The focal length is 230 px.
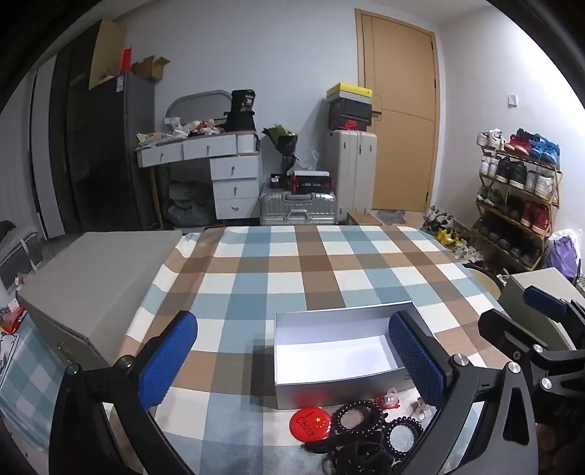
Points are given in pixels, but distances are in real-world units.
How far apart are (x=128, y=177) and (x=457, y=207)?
9.381 feet

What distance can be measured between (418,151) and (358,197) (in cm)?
102.5

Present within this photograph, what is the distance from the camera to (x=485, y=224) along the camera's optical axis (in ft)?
3.866

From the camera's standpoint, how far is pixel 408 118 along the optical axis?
1.667m

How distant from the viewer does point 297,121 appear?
1.684m

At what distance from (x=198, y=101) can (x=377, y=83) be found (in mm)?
1588

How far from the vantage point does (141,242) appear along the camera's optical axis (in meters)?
0.445

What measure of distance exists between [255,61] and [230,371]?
2.091m

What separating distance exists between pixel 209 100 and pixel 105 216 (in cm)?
135.8

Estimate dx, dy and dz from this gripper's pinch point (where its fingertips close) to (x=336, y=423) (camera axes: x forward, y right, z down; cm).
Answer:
(4.4, 4.4, 14.0)

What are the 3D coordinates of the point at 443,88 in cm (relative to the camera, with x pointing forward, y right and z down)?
(144.6, 152.8, -163.4)

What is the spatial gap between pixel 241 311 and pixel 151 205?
70.21 inches

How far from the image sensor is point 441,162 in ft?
6.022

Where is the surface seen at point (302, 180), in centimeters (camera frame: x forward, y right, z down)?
(128.3, 5.8, -41.0)

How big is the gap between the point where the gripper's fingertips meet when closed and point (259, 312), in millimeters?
221

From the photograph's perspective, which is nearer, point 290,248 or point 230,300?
point 230,300

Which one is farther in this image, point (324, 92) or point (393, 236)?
point (324, 92)

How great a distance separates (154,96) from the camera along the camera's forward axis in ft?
4.616

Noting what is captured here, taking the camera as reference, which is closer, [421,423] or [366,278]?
[421,423]

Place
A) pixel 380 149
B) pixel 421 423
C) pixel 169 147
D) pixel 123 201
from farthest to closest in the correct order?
1. pixel 380 149
2. pixel 123 201
3. pixel 169 147
4. pixel 421 423

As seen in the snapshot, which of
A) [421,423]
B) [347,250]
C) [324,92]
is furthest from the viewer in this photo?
[324,92]

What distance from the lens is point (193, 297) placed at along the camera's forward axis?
0.361 metres

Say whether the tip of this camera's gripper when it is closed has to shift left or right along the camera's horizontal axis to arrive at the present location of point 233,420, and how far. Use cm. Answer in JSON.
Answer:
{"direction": "left", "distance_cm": 6.3}

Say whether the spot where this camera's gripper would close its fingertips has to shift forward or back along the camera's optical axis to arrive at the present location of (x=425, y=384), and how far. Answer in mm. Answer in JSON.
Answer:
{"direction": "back", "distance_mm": 67}

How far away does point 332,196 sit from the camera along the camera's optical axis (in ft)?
4.386

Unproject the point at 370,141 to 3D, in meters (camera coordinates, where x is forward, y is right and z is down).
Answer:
(1.333, 0.523, -0.735)

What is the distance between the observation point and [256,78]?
146.5 cm
